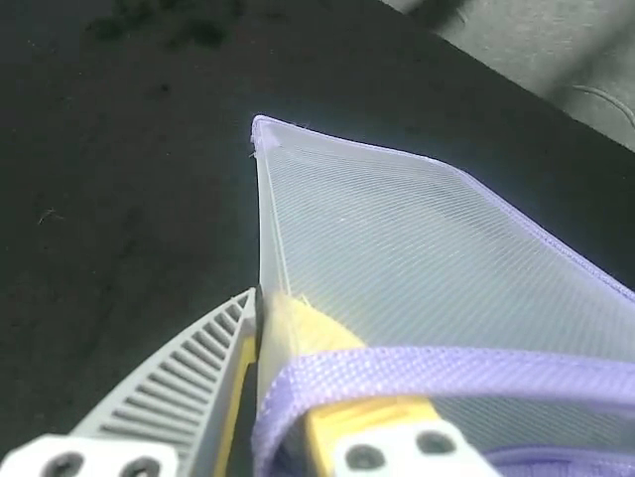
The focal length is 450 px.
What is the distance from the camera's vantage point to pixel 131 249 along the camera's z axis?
0.802 feet

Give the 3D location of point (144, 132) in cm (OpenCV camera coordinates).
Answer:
(-9.8, -6.0, 27.4)

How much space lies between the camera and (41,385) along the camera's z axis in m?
0.215

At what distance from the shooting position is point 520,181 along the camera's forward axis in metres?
0.286

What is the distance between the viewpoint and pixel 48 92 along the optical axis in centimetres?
27.7

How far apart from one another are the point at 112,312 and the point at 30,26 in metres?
0.205

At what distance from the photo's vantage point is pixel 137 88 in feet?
0.937

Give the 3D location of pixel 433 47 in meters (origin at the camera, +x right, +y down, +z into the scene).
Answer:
(0.090, -0.132, 0.324)

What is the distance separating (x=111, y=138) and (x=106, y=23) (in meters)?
0.092

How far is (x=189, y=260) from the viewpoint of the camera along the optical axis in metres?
0.245

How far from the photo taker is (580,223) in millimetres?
279

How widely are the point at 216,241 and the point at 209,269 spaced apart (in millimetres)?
16

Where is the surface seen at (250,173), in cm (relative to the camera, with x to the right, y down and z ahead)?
(-3.4, -3.5, 27.0)

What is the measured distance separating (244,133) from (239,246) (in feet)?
0.248

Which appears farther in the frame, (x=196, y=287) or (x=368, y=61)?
(x=368, y=61)

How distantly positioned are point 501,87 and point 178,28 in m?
0.226

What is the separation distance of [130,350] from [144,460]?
0.553 feet

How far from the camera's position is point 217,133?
0.914 ft

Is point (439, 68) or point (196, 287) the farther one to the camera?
point (439, 68)

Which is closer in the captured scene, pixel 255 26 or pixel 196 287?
pixel 196 287

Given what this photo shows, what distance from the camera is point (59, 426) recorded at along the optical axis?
0.687 feet
